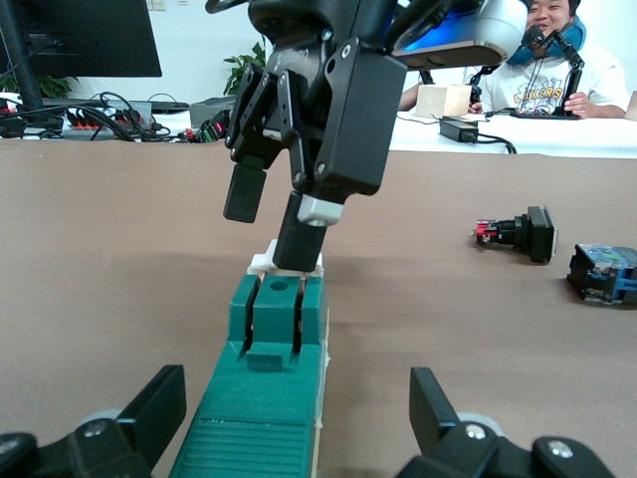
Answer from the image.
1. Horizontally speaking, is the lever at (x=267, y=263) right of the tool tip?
no
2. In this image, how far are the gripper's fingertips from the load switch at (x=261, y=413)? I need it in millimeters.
30 millimeters
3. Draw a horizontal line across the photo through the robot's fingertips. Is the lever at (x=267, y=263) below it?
no
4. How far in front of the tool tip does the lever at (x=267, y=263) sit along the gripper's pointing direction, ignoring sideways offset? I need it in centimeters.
3.9 centimeters
